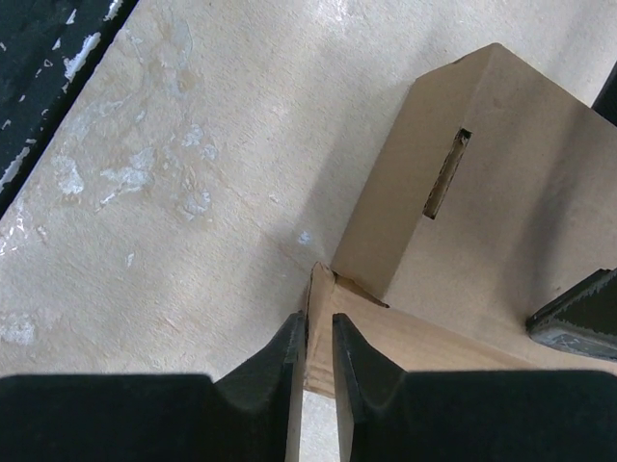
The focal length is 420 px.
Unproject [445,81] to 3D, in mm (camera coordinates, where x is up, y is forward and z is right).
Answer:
(54, 149, 50)

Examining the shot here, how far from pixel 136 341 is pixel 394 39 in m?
0.160

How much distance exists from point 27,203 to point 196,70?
7.6 centimetres

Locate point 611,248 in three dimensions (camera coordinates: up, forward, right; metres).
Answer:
(-0.007, 0.148, 0.111)

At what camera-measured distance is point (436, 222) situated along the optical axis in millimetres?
129

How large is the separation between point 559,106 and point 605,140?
0.024 m

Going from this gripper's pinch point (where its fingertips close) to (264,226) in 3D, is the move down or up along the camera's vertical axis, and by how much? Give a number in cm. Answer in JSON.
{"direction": "up", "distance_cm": 3.0}

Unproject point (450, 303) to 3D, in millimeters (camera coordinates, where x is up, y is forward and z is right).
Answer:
(-24, 133, 46)

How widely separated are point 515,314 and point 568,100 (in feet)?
0.244

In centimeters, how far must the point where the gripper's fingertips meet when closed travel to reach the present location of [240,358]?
4.7

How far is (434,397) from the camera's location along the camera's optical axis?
1.31 inches

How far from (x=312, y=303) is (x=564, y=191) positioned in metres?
0.102

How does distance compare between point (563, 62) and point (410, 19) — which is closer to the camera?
point (410, 19)

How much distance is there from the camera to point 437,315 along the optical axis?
132mm

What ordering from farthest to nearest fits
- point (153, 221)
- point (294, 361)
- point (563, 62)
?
point (563, 62) > point (153, 221) > point (294, 361)

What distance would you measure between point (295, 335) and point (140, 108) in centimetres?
10.1

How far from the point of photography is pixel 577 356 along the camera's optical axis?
14.8 cm

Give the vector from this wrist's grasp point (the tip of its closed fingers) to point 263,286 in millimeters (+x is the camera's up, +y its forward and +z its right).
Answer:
(6, 24, -22)

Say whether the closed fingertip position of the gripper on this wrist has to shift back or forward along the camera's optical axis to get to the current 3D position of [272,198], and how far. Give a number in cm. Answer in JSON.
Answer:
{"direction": "forward", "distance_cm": 2.1}

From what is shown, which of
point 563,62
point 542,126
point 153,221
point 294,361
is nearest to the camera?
point 294,361

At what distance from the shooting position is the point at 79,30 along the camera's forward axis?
5.69 inches

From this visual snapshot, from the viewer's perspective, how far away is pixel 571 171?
140 mm

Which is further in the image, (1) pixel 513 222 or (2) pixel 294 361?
(1) pixel 513 222

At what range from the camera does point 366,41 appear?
0.566 feet

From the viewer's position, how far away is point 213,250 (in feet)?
0.543

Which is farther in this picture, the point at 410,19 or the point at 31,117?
the point at 410,19

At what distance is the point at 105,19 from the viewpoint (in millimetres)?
147
